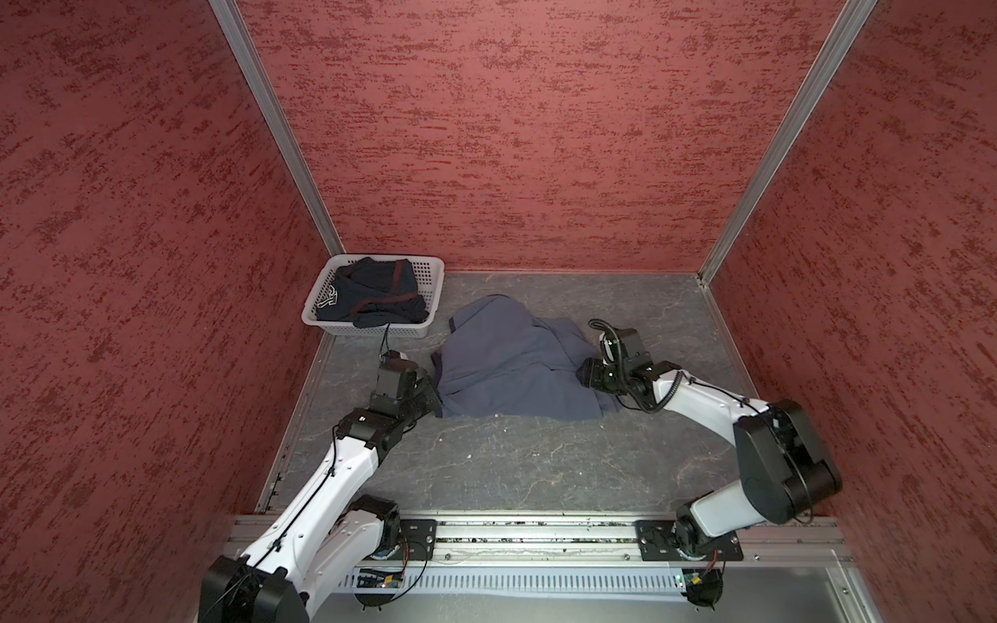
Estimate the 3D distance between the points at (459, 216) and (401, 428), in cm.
66.8
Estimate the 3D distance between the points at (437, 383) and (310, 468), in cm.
33.9
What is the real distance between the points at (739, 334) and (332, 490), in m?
1.118
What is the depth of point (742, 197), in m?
1.049
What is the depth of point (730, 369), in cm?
102.8
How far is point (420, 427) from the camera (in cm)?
90.4
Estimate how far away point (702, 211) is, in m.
1.099
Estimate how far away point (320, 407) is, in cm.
94.4
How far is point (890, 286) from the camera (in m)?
0.672
